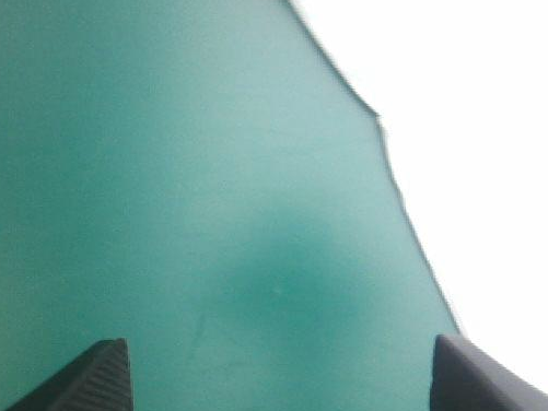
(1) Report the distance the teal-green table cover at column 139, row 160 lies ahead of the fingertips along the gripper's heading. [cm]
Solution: roughly 13.6 centimeters
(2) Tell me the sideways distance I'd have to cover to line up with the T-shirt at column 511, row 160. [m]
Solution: 0.105 meters to the right
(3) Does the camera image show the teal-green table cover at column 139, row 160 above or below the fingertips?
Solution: above
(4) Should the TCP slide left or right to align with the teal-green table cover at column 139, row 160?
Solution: left
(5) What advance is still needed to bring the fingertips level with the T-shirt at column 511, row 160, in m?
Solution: roughly 0.132 meters
